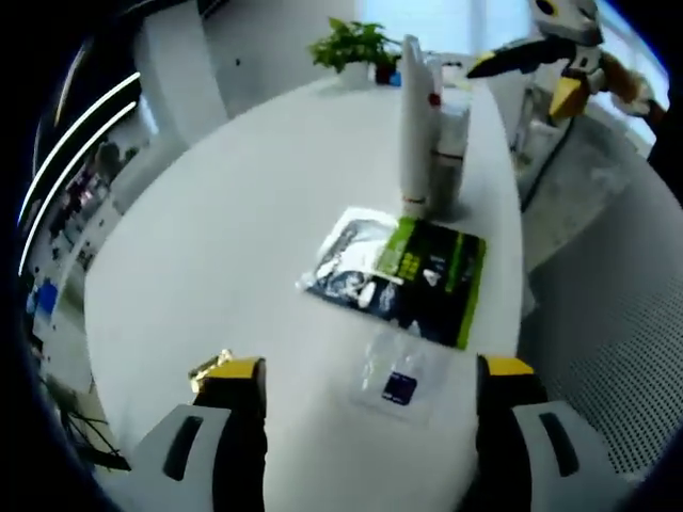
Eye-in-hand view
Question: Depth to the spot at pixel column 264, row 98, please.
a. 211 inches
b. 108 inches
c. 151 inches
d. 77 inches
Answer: d

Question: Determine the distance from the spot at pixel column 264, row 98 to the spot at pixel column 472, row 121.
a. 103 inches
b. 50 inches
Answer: a

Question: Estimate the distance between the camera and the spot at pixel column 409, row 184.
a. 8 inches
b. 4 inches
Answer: a

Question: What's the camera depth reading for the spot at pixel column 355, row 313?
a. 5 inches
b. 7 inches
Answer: b

